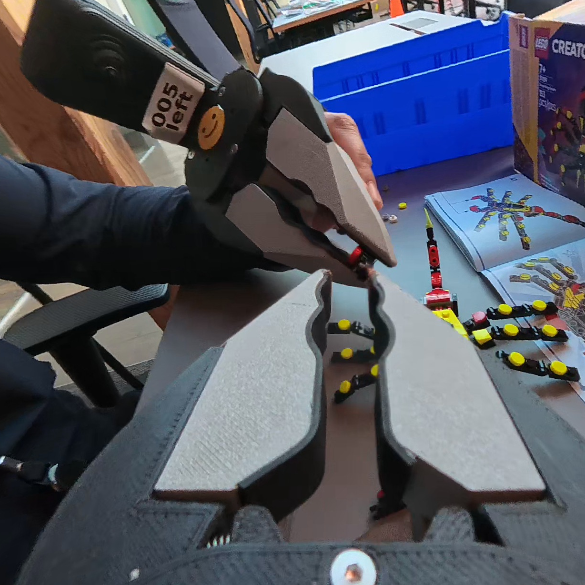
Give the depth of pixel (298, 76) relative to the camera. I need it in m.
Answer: Approximately 1.207m.
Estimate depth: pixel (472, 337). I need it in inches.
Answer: Roughly 9.1in.
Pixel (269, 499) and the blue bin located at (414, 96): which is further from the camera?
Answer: Looks like the blue bin located at (414, 96).
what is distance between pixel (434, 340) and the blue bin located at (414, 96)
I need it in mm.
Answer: About 398mm apart.
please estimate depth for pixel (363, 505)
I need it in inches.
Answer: Looks like 7.5in.
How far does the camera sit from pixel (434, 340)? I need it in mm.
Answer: Estimated at 93mm.
